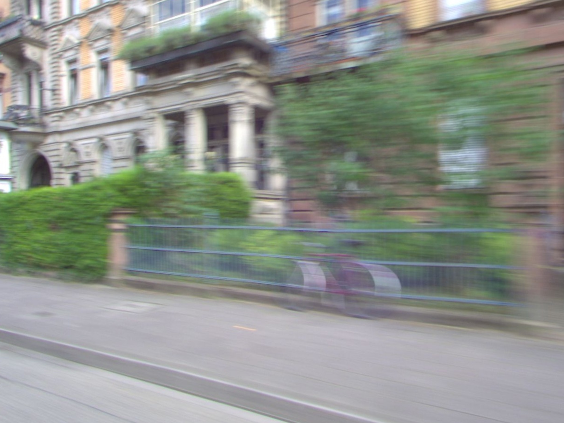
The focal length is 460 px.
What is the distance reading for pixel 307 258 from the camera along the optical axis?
6.69m

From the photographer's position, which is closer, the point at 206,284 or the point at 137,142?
the point at 206,284

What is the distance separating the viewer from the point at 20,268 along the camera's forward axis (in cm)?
1112

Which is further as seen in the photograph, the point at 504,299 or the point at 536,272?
the point at 504,299

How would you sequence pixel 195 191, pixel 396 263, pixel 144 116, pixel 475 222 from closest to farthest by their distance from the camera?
pixel 475 222 < pixel 396 263 < pixel 195 191 < pixel 144 116

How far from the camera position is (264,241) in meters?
8.48

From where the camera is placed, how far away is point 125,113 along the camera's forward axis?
18.5 m

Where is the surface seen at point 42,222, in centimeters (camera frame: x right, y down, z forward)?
(-533, 25, 1049)

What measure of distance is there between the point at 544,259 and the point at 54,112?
21596 millimetres

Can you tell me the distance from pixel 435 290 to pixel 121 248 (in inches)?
232

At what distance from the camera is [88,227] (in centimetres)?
934

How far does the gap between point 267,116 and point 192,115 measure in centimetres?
235

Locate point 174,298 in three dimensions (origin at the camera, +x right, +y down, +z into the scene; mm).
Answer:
(-1817, 1406, 7799)

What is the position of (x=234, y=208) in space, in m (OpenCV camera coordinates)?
(-1.18, -0.08, 11.60)

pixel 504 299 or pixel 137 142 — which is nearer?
pixel 504 299

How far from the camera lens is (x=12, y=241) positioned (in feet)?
37.2

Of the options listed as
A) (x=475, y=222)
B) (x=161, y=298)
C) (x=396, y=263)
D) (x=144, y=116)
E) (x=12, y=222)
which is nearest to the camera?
(x=475, y=222)

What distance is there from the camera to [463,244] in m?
7.06

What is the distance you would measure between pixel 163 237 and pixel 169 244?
870mm

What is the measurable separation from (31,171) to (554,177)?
75.4ft

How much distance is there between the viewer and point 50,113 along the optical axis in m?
21.5

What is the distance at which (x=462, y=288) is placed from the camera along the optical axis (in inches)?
252

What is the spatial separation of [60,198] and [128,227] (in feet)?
6.78
